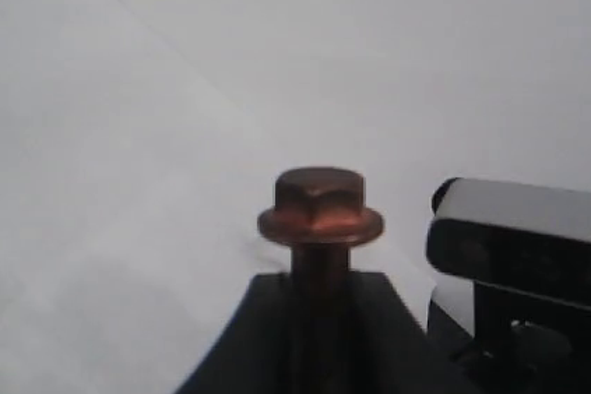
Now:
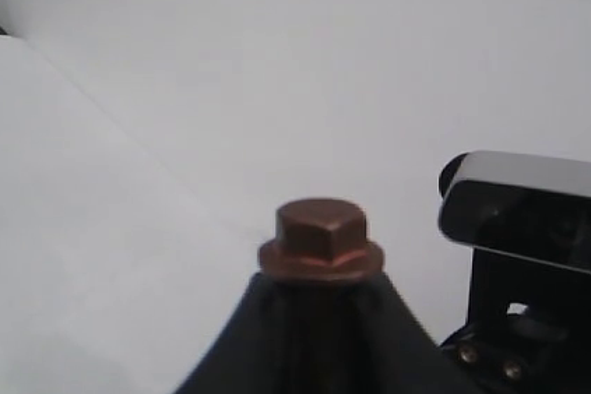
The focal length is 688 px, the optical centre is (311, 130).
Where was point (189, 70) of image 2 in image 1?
out of view
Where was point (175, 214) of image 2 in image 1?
[202, 113]
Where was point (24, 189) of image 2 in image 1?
[44, 101]
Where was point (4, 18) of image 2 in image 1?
out of view
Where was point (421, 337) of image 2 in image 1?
on the gripper
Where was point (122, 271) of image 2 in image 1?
[156, 185]
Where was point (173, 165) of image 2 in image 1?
[195, 57]
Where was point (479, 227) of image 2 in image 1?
moved
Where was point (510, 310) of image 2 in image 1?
moved
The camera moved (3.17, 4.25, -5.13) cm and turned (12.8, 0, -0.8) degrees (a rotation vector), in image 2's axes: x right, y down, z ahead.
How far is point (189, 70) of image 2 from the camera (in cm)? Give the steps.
In image 1: out of view, so can't triangulate
Estimated depth ≈ 73.0 cm
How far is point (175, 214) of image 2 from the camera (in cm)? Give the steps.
In image 1: (202, 113)
Lens distortion: small
Without the rotation = (202, 113) rotated by (-12.8, 0, 0.8) degrees = (199, 267)
Shift in y = 267 − 214 = 53 px
Pixels from centre = 267 − 130 = 137 px
Depth = (focal length × move down − pixels from centre × move ahead) / shift = (688 × 4.25 − 137 × (-5.13)) / 53 = (2924 − (-702.81)) / 53 = 3626.81 / 53 = 68.4 cm
